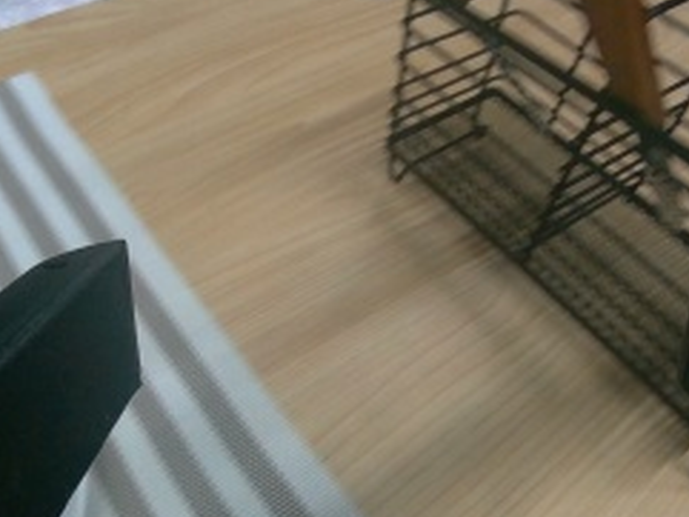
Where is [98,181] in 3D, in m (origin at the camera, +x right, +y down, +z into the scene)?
(-0.130, -0.041, 0.328)

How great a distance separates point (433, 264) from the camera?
0.997ft

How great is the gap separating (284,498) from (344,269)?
110 millimetres

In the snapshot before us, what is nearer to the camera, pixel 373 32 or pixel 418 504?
pixel 418 504

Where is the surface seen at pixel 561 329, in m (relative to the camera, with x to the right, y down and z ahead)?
(0.100, 0.033, 0.284)

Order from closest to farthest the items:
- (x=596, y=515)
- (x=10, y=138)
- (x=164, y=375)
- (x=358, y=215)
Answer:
(x=596, y=515) < (x=164, y=375) < (x=358, y=215) < (x=10, y=138)

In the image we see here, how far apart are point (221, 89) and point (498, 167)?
0.566 ft

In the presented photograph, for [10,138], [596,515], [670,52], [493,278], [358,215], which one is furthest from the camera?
[670,52]

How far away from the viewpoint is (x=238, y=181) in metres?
0.333

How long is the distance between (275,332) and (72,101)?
0.202 meters

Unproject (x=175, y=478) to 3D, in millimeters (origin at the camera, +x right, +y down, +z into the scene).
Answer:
(-64, 84, 237)

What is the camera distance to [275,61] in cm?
39.8

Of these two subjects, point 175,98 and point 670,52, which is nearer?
point 175,98

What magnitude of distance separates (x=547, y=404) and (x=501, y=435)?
26 millimetres

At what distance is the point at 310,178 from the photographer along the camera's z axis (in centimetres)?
33.6

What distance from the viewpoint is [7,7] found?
1484 mm

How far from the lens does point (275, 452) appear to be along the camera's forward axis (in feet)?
0.803

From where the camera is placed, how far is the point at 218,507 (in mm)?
232

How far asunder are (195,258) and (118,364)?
0.720ft

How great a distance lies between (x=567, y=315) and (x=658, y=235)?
0.245 ft

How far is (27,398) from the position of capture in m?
0.066

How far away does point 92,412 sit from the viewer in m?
0.080

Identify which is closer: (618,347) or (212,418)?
(212,418)
